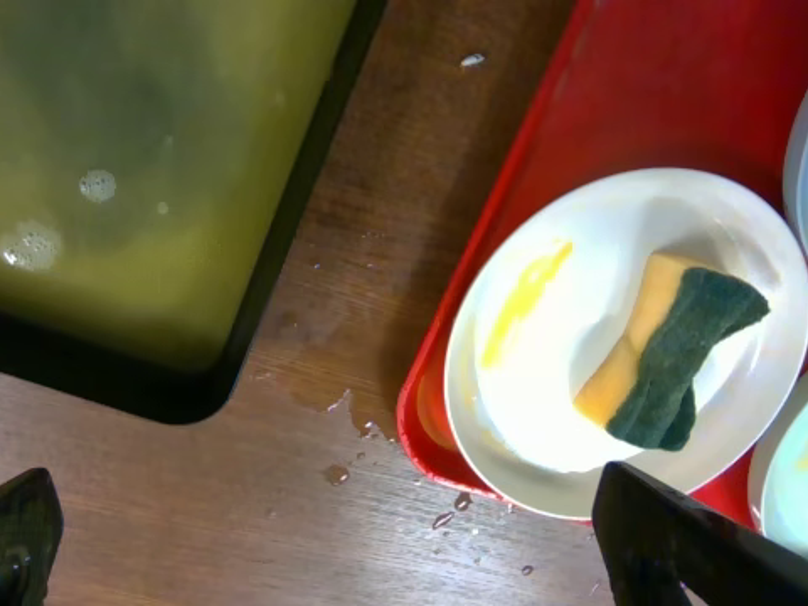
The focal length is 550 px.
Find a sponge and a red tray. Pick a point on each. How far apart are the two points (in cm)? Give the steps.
Sponge: at (697, 303), depth ≈ 25.0 cm
Red tray: at (679, 74), depth ≈ 24.8 cm
Gap in the image plane ≈ 10.5 cm
Depth gap = 25.0 − 24.8 = 0.2 cm
Distance = √(gap in the image plane² + depth gap²) = √(10.5² + 0.2²) = 10.5 cm
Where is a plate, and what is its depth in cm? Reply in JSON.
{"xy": [679, 211], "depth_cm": 26.5}
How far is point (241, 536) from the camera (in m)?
0.306
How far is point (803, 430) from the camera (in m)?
0.314
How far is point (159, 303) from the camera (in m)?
0.258
